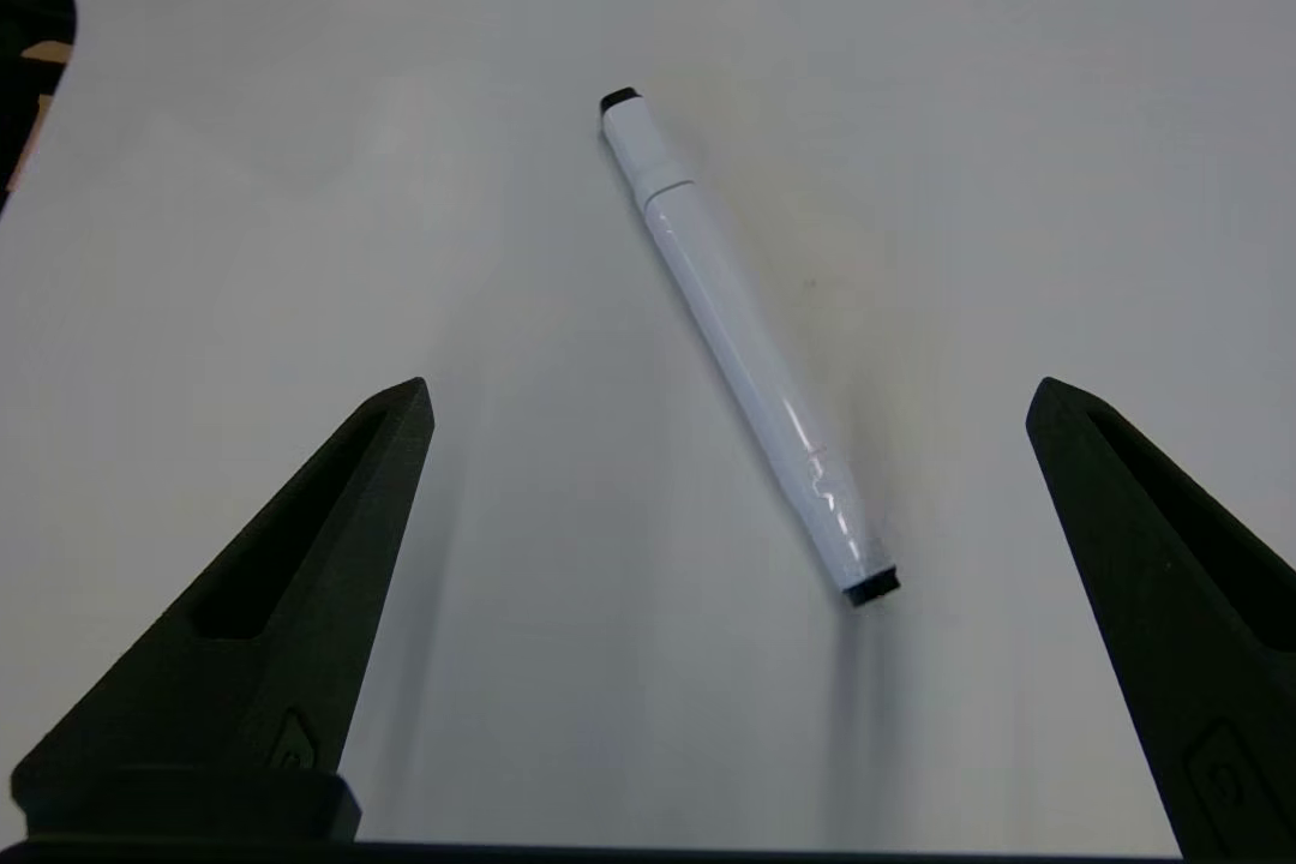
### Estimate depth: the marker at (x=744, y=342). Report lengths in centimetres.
20.7 cm or so.

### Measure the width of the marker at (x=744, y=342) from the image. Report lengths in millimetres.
17 mm, roughly.

